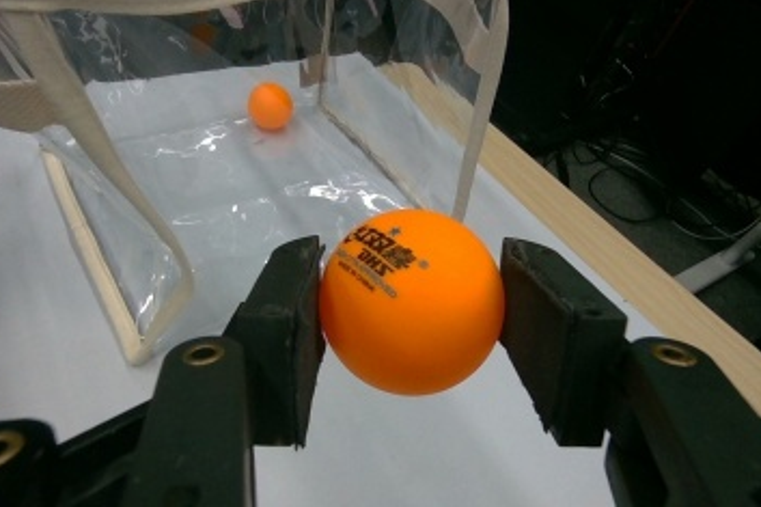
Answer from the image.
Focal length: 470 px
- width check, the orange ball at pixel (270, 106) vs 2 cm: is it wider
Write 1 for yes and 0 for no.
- 1
